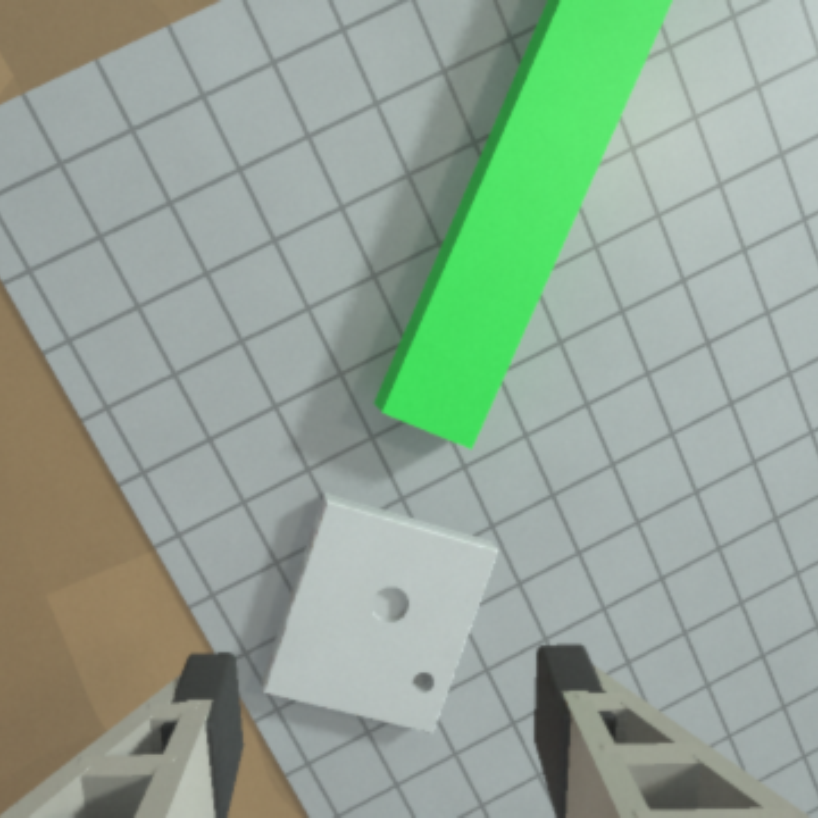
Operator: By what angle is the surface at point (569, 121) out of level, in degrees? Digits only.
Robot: 0
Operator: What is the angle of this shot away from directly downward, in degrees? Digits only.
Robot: 14
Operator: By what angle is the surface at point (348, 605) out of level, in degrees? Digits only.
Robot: 0
